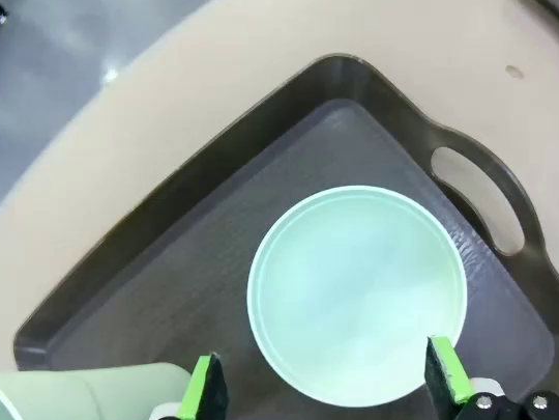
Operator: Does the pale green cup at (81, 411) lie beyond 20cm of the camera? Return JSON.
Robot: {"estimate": false}
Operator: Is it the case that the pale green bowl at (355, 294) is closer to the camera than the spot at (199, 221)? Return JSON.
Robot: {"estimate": true}
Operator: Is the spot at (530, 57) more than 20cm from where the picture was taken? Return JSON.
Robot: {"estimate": true}
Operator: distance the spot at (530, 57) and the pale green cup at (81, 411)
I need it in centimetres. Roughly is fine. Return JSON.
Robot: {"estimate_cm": 37}
